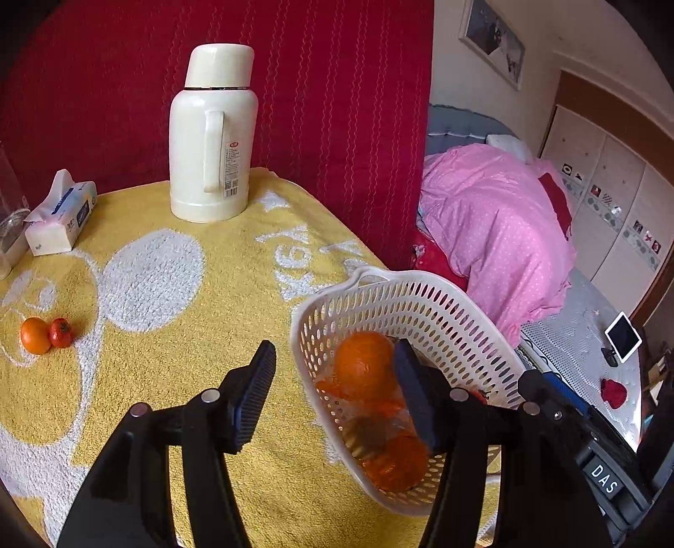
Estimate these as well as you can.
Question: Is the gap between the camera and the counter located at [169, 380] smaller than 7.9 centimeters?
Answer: No.

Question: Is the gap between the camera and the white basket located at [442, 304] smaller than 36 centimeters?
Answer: Yes.

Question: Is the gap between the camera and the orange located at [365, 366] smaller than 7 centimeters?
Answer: No.

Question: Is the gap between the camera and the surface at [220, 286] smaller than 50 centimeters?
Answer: Yes.

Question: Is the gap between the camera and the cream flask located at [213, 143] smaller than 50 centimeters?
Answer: Yes.

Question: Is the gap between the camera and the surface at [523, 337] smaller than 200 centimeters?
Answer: Yes.

